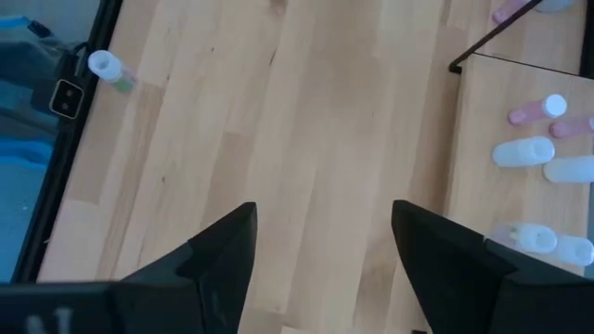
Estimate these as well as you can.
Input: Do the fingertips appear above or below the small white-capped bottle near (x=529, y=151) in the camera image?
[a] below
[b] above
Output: a
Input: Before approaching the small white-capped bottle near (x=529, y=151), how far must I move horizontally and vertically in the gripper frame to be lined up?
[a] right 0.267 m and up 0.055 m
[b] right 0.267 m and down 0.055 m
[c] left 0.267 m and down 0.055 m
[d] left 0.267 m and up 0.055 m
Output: b
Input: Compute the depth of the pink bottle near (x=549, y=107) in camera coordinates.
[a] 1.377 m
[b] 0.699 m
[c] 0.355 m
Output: c
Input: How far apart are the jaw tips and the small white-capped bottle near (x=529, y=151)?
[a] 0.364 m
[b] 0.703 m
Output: a
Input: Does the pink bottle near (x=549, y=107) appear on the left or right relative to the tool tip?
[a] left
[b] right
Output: b
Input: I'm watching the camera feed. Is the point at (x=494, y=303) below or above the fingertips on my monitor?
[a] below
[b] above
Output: a
